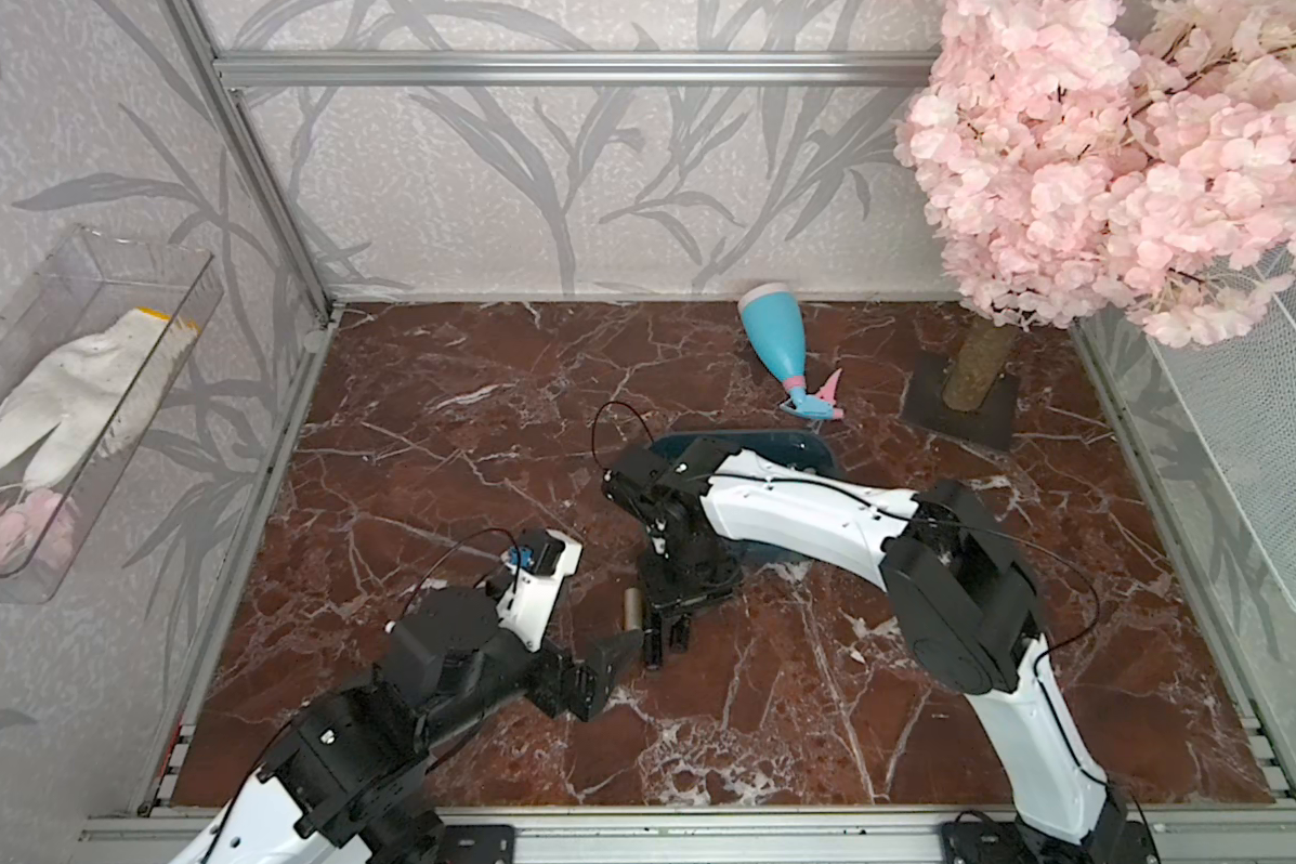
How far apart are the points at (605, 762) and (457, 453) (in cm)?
43.6
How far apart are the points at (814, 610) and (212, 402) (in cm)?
78.0
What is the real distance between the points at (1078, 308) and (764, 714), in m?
0.539
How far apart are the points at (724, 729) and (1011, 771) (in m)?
0.299
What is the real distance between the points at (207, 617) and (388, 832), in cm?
46.1
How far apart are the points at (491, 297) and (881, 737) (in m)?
0.818
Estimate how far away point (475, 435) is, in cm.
107.8
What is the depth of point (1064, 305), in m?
0.827
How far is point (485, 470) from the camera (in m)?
1.041
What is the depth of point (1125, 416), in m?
1.157
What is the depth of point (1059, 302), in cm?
82.1
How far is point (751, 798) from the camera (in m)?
0.795
